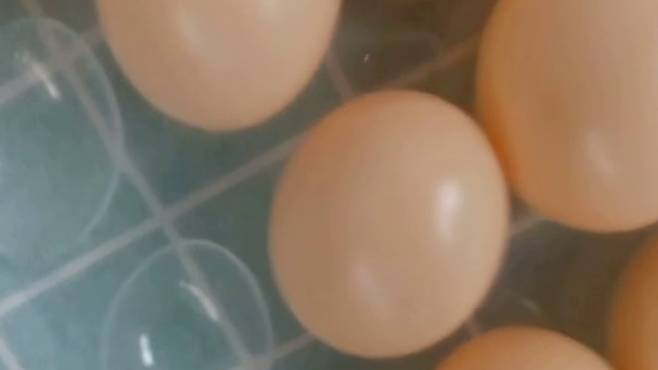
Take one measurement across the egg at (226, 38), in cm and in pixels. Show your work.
Physical span ≈ 3.9 cm
Opposite edges: (106, 38), (331, 38)
Apparent span = 331 - 106 = 225 px
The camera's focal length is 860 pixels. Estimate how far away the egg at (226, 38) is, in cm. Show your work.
Depth = focal length × physical span / apparent span = 860 × 3.9 / 225 = 14.9 cm
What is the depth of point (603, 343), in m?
0.188
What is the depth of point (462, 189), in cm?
14.7
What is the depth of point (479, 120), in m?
0.159
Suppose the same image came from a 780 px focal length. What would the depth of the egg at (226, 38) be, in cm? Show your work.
Depth = focal length × physical span / apparent span = 780 × 3.9 / 225 = 13.5 cm
